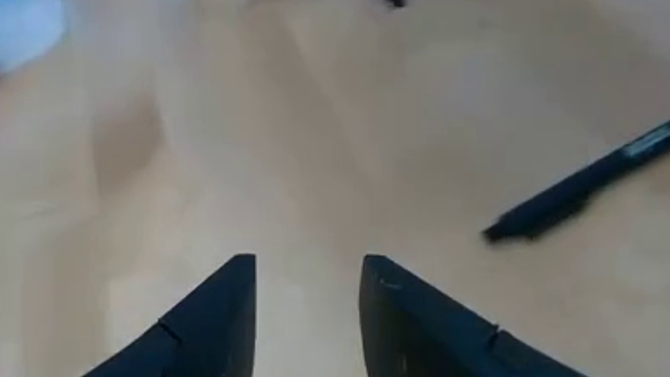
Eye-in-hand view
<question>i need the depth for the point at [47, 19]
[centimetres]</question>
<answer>Around 41.7 cm.</answer>
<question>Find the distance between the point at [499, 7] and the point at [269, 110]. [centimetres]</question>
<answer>Best guess: 14.0 cm.</answer>
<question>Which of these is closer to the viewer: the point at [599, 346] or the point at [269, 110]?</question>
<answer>Pretty sure it's the point at [599, 346].</answer>
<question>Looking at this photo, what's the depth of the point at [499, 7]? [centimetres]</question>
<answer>Roughly 32.7 cm.</answer>
